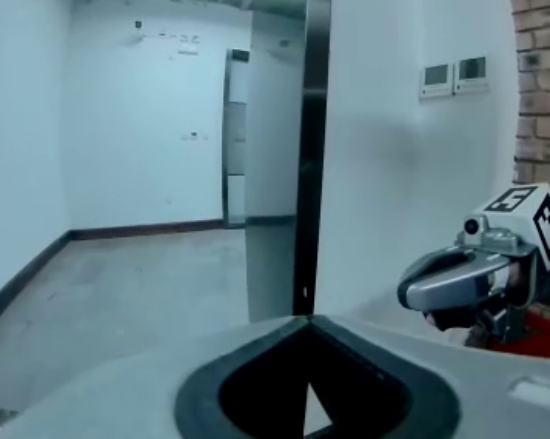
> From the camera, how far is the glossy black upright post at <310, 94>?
0.36 meters.
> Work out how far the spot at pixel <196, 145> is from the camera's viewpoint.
3.13 meters.
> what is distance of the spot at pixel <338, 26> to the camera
0.35 meters.
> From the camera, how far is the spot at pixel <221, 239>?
3.15 meters.
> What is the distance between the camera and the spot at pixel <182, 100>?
2.92 meters.
